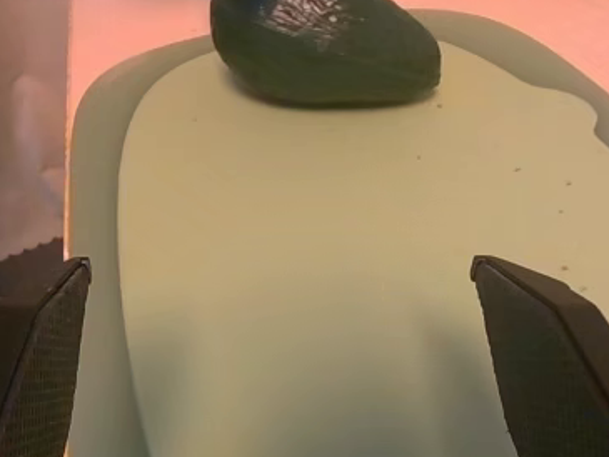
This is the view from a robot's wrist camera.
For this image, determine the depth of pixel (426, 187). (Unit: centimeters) 22.4 centimeters
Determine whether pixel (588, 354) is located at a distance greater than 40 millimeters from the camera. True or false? True
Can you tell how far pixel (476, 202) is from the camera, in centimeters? 21.8 centimeters
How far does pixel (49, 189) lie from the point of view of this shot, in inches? 39.1 inches
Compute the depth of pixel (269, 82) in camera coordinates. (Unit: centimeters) 24.6 centimeters
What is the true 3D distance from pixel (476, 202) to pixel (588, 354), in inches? 5.0 inches
